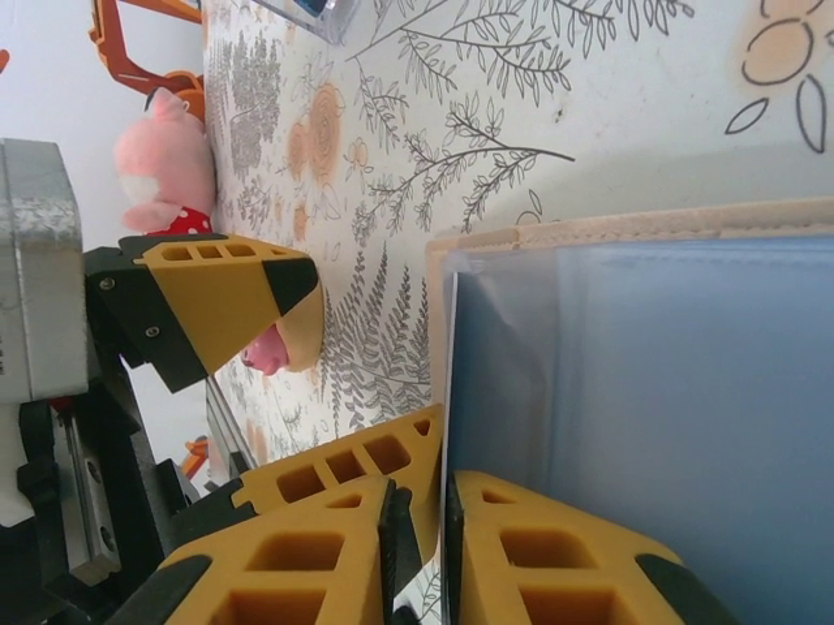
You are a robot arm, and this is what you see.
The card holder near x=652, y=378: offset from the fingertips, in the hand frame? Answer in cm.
4.3 centimetres to the right, 1.9 centimetres up and 1.1 centimetres forward to reach the card holder near x=652, y=378.
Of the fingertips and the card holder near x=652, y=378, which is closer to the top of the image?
The card holder near x=652, y=378 is nearer the top of the image than the fingertips.
